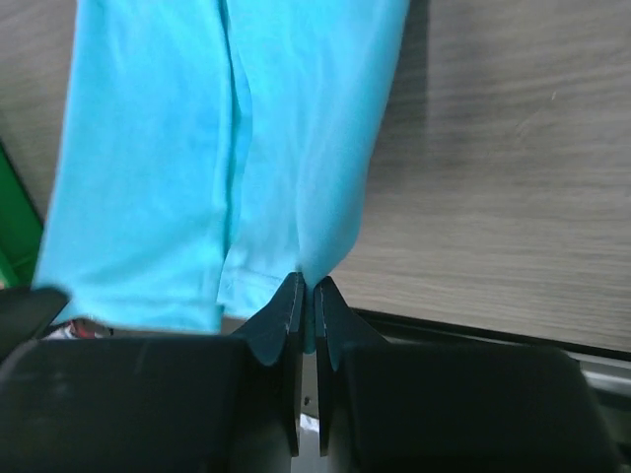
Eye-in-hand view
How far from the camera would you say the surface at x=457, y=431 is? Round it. around 3 cm
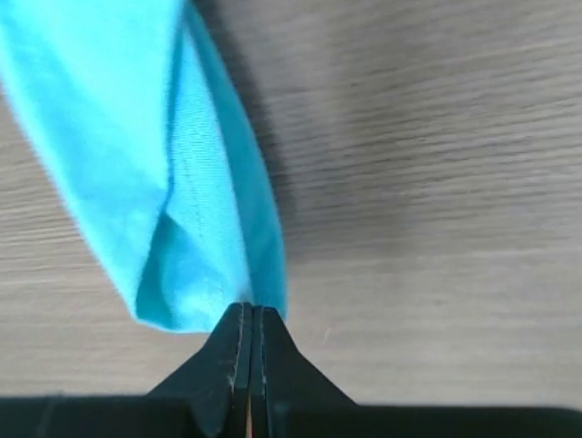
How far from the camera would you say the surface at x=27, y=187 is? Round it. around 20 cm
